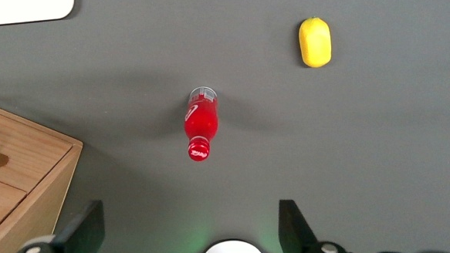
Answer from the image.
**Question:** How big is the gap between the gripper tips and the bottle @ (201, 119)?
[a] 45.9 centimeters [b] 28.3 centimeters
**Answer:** b

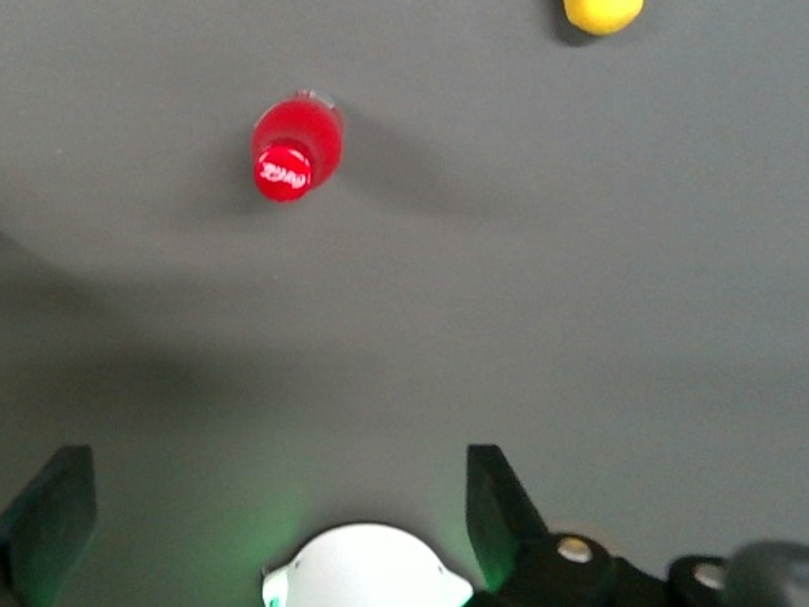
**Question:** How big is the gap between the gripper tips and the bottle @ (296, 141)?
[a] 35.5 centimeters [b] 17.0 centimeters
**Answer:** b

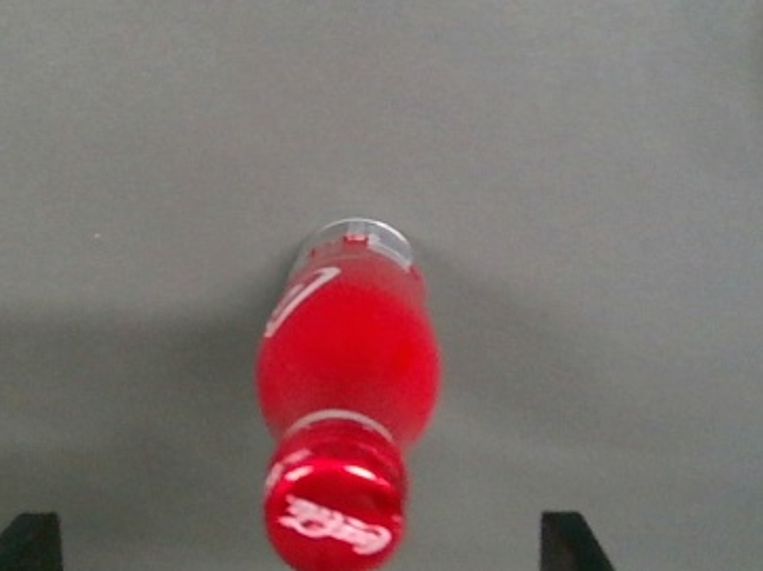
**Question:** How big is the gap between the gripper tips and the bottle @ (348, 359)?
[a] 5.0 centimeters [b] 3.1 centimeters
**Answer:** a

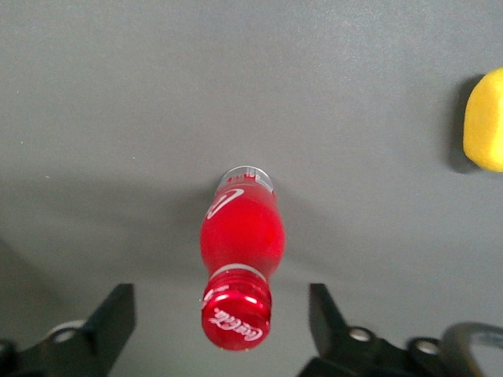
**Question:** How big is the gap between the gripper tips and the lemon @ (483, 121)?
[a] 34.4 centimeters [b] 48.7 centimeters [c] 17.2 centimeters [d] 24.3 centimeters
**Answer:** d

